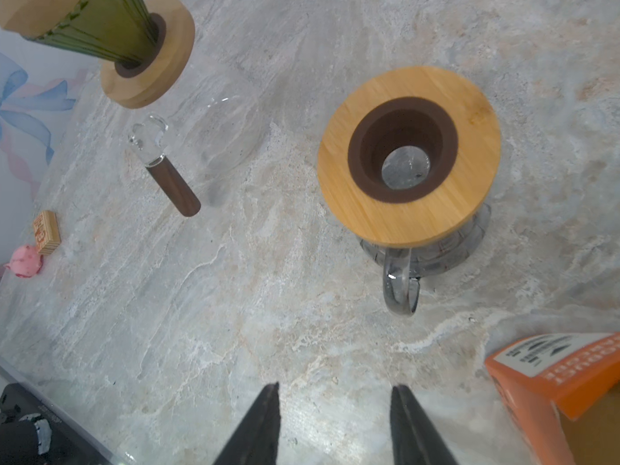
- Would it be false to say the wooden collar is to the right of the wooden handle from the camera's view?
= no
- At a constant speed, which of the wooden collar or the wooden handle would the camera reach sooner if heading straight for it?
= the wooden collar
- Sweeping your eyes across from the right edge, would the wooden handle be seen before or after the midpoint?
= after
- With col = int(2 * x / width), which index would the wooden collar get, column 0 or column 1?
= column 1
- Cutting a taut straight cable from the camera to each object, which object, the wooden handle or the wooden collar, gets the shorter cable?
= the wooden collar
